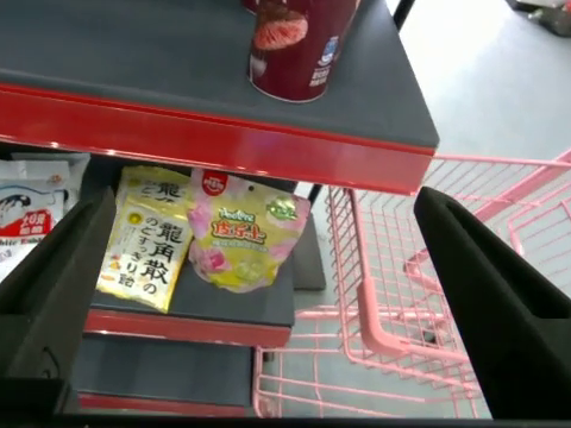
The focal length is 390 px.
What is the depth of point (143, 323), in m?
0.628
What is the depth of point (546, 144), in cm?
217.3
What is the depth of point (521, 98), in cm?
238.5
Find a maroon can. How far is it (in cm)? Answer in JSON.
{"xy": [301, 25], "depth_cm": 24.7}
